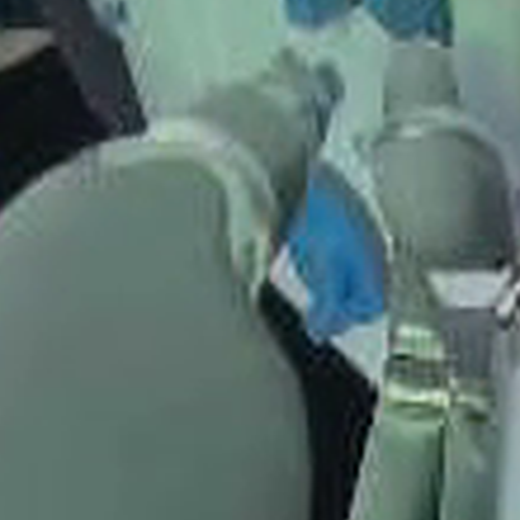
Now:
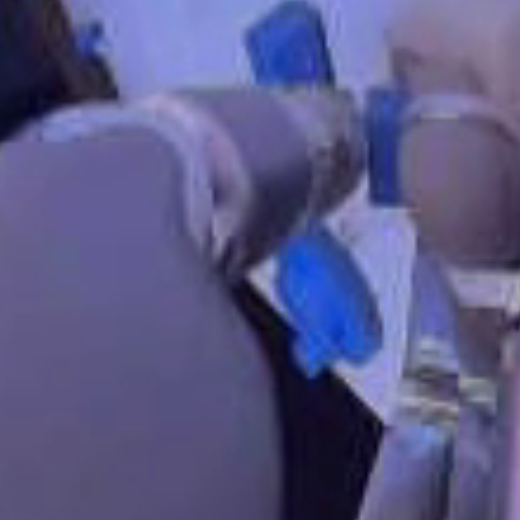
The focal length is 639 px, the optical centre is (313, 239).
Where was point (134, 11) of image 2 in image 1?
out of view
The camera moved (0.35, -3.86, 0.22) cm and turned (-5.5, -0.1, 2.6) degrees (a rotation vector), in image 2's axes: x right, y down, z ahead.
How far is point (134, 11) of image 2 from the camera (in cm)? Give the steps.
Match in image 1: out of view, so can't triangulate
Estimated depth ≈ 26.1 cm
